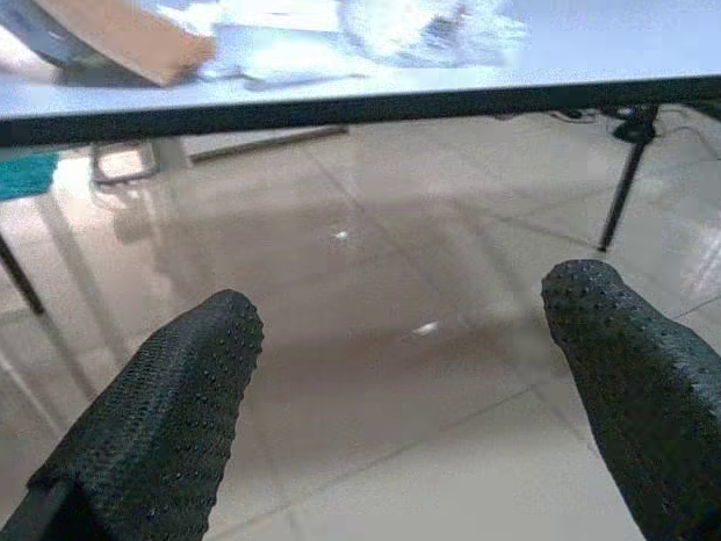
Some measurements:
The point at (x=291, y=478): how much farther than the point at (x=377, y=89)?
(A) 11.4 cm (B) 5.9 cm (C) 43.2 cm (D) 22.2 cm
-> (C) 43.2 cm
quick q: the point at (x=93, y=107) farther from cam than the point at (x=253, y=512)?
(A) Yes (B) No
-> (B) No
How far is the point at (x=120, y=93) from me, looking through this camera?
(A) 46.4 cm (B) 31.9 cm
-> (B) 31.9 cm
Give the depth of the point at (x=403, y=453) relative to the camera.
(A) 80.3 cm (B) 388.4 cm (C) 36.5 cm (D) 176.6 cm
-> (A) 80.3 cm
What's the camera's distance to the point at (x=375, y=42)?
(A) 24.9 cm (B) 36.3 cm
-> (B) 36.3 cm
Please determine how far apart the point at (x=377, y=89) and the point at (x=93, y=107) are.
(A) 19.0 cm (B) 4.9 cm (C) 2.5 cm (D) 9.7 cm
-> (A) 19.0 cm
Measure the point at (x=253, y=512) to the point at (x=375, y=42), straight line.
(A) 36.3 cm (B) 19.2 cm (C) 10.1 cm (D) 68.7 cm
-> (D) 68.7 cm
